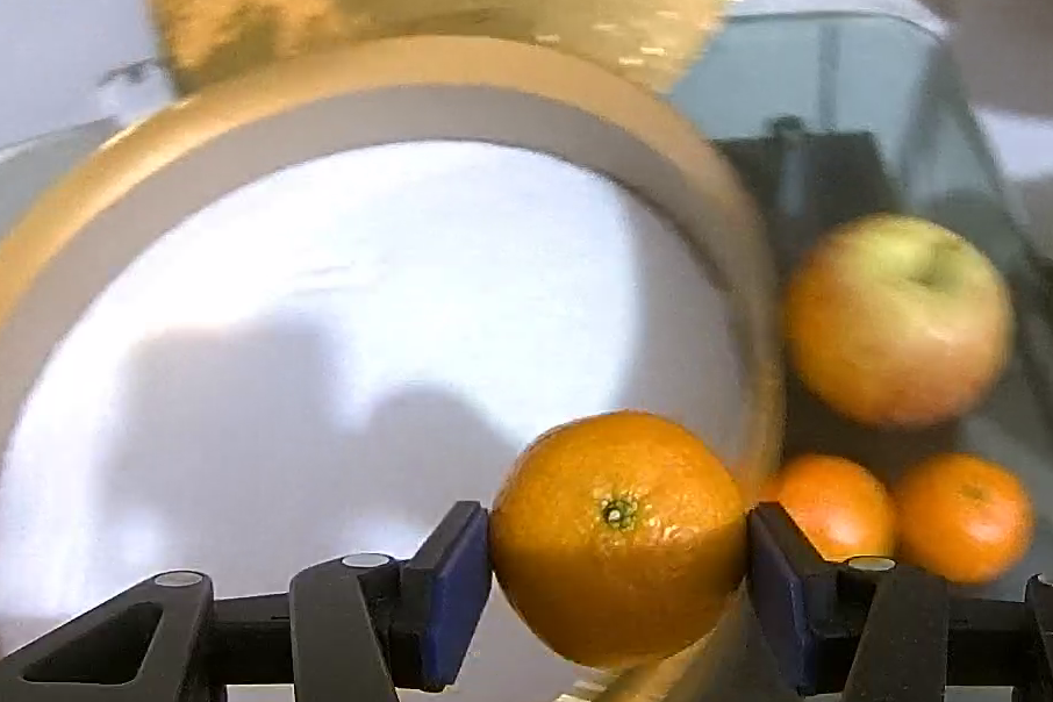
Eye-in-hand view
Panning which way, right or left, would bring the apple through the centre of the view before it exits?
A) right
B) left
A
Hit the apple from its right side, as seen in the image: would it move toward the picture's middle?
A) no
B) yes
B
